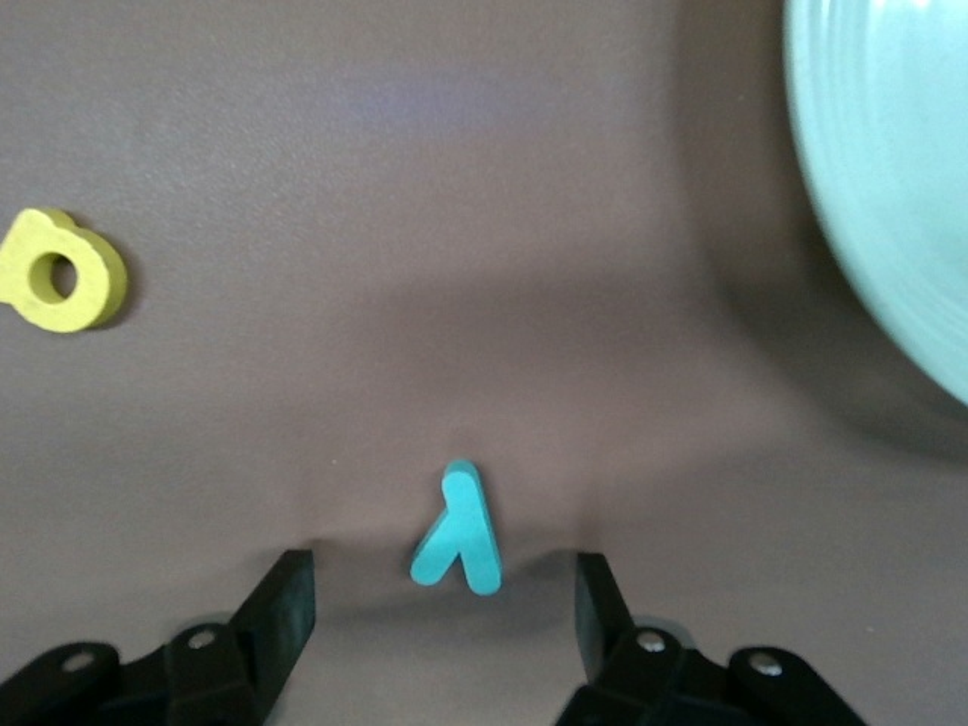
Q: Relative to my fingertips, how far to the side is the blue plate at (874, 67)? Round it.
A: Right by 0.09 m.
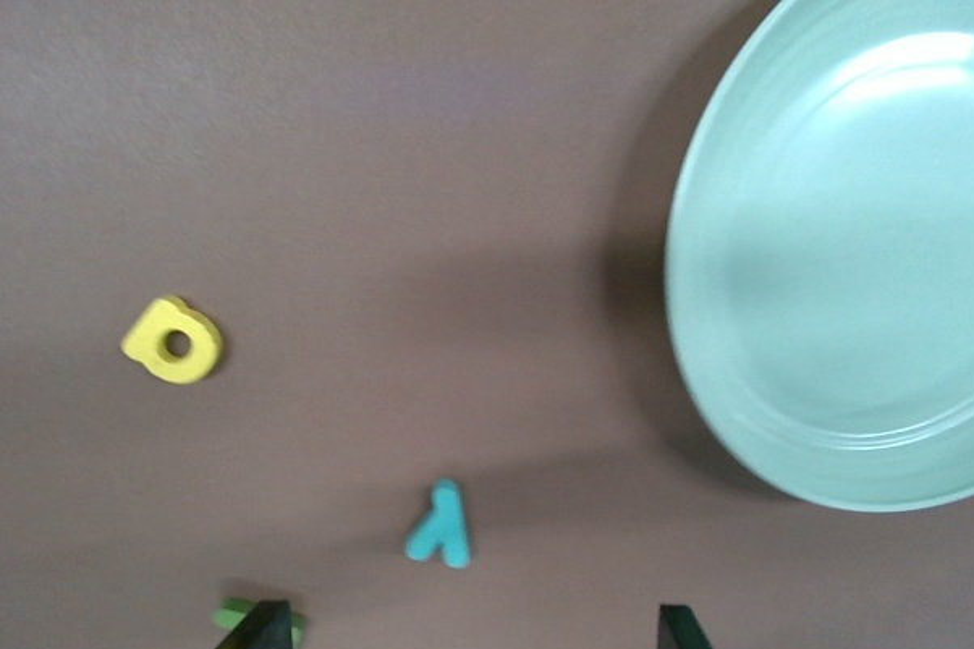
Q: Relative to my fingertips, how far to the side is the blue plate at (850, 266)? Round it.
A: Right by 0.13 m.
